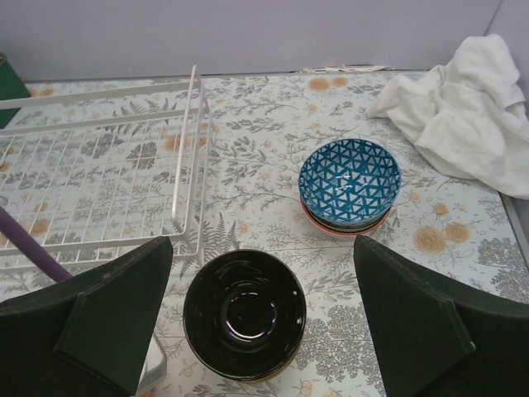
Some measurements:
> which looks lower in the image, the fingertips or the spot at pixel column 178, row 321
The spot at pixel column 178, row 321
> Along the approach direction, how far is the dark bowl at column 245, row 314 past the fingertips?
2 inches
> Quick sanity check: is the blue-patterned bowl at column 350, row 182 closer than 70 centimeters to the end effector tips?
Yes
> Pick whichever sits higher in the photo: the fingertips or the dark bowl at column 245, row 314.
The fingertips
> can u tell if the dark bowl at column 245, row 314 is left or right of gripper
Left
